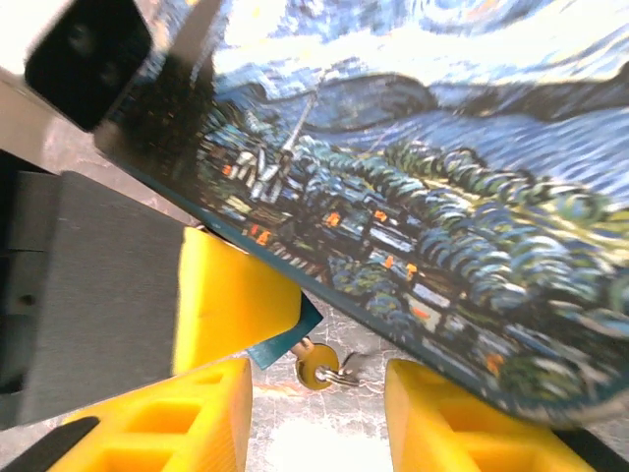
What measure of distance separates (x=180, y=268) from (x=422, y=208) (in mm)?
58

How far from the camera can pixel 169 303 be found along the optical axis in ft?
0.299

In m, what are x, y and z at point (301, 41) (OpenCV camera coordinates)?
(-0.005, -0.050, 0.100)

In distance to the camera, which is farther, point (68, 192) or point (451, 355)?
point (68, 192)

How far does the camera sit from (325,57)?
0.093 meters

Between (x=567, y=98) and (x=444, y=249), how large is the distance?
0.103ft

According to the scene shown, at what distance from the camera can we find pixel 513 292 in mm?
58

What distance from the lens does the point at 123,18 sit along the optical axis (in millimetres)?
119

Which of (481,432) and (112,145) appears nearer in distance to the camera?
(481,432)

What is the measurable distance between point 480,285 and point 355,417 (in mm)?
118

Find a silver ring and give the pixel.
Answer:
(315, 366)

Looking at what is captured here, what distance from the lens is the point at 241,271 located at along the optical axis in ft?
0.321

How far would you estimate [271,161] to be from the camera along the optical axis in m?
0.091

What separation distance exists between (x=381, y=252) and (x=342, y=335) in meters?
0.105

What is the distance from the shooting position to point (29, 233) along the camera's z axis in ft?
0.301

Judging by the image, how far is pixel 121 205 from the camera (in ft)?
0.305

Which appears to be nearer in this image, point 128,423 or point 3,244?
point 128,423

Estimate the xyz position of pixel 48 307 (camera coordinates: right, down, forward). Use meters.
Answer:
(-0.063, 0.017, 0.089)
